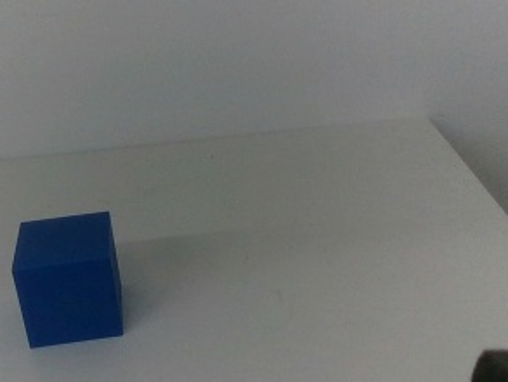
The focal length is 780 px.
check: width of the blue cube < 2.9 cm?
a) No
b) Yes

a

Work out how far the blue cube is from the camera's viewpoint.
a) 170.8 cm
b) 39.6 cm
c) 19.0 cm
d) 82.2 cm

b

